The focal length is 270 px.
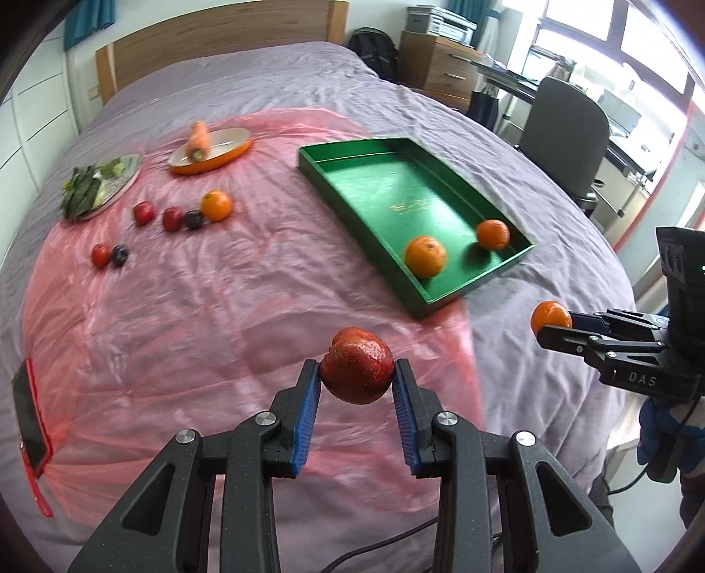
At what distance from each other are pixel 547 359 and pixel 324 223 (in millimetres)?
300

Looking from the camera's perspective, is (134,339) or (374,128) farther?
(374,128)

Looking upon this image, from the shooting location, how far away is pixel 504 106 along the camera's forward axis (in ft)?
4.50

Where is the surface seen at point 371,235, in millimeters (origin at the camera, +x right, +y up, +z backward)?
(18, 64, -273)

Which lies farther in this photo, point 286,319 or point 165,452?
point 286,319

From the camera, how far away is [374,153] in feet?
1.40

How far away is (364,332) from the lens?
4.65 inches

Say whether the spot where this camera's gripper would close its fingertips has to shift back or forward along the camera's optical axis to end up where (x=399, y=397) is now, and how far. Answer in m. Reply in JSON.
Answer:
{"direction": "back", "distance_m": 0.032}

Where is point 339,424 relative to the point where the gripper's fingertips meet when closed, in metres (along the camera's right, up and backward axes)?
(-0.011, -0.061, -0.059)

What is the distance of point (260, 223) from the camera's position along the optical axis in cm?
29.9

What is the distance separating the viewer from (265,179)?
0.35 m

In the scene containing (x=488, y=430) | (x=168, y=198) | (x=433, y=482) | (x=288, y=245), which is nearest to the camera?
(x=433, y=482)

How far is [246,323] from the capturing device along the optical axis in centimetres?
22.9

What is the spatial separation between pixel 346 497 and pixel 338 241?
0.818 ft

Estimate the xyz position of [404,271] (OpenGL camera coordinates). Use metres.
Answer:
(0.047, 0.024, -0.247)

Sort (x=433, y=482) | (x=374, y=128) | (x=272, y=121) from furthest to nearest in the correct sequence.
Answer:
(x=374, y=128), (x=272, y=121), (x=433, y=482)

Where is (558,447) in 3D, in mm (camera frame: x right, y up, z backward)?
(208, -152, -184)

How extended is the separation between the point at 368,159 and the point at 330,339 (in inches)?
13.14

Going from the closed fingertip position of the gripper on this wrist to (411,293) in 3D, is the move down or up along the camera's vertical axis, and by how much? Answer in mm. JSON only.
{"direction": "up", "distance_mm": 39}

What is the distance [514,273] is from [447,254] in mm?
105

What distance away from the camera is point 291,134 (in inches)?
17.26

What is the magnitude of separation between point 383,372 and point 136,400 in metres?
0.23

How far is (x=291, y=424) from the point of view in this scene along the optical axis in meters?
0.08

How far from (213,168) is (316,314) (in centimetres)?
33.6

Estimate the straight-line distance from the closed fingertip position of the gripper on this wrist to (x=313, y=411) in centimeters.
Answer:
3.8

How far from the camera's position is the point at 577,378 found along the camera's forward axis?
221 mm

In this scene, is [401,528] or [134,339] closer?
[401,528]
